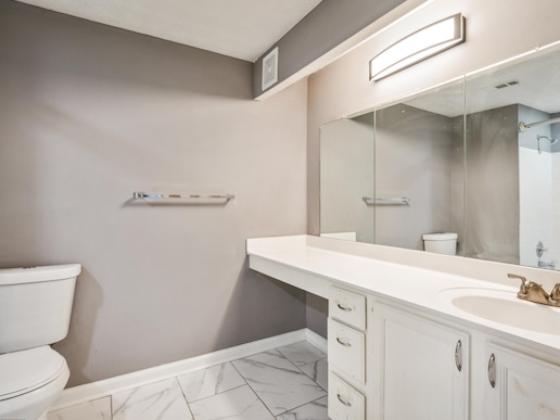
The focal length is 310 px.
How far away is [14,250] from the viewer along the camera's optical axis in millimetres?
1818

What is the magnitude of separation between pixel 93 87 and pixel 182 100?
518 millimetres

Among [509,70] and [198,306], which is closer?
[509,70]

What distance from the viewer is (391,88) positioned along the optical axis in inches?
74.7

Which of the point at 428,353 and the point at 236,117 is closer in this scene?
the point at 428,353

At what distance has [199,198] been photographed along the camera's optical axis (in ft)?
7.41

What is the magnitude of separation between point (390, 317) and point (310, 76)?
2158 mm

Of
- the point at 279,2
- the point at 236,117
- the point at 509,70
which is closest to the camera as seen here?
the point at 509,70

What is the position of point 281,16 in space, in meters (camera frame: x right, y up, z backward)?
(0.02, 1.12, -1.78)

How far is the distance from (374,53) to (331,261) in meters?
1.40

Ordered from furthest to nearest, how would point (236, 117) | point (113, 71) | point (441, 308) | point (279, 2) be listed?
point (236, 117) > point (113, 71) > point (279, 2) > point (441, 308)

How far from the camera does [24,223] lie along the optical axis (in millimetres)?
1837

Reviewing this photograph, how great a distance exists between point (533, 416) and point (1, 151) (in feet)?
8.51

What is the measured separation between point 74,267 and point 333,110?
2029 mm

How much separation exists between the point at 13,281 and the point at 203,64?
1.75m

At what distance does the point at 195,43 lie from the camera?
2.21 metres

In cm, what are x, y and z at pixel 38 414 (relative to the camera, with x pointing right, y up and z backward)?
(-103, -88, -139)

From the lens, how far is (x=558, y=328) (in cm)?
102

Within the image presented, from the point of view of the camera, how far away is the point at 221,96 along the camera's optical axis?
2.34m

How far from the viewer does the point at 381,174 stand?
211 centimetres

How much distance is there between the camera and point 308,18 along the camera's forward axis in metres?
1.73

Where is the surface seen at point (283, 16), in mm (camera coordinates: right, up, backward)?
(29, 1118, -1779)
